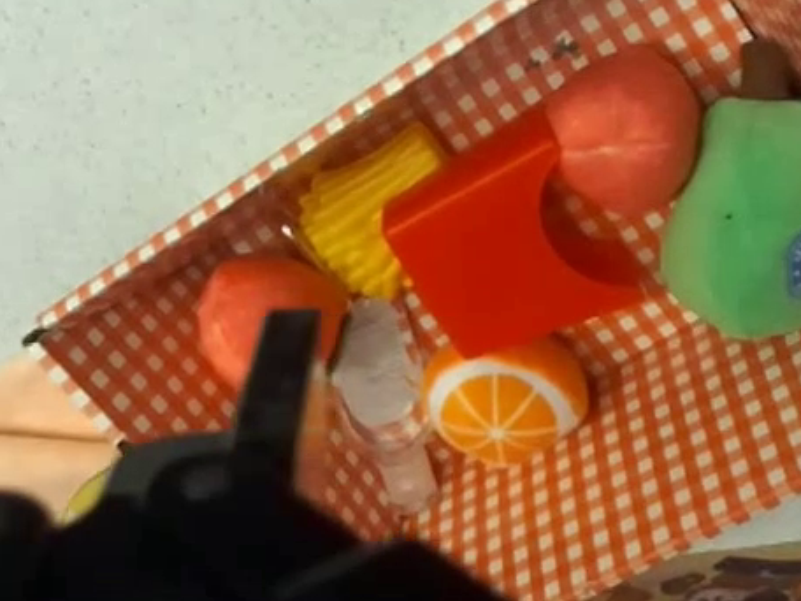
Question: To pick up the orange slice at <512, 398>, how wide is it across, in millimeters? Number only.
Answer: 57

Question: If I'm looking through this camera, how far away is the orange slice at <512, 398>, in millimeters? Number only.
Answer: 456

